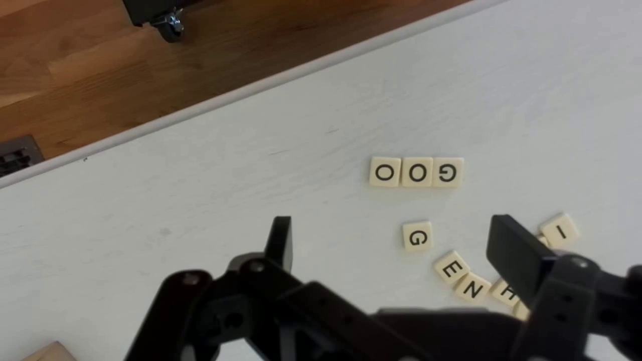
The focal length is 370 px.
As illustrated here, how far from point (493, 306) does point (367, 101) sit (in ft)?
0.559

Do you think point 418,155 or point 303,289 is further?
point 418,155

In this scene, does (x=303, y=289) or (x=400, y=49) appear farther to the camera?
(x=400, y=49)

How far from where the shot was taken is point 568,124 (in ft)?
0.728

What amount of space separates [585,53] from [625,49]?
21mm

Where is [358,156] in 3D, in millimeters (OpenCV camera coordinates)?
(23, -17, 234)

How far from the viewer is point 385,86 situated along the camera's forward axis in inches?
8.69

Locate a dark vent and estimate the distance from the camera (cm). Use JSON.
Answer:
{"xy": [20, 157], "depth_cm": 87.4}

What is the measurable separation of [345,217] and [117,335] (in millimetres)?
201

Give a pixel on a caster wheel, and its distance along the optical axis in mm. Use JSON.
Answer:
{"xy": [171, 31], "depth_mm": 731}

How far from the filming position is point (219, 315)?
11.1 centimetres

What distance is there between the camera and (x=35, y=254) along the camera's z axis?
0.869 ft

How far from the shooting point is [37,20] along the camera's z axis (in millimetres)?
791

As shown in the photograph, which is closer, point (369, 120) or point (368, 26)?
point (369, 120)

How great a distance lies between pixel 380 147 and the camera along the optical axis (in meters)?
0.232

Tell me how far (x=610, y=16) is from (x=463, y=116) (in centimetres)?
9.2

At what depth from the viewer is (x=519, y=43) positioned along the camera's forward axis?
0.210 meters

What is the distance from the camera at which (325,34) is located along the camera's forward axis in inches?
30.53

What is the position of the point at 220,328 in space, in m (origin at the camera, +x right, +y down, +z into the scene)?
(-0.031, 0.044, 0.112)
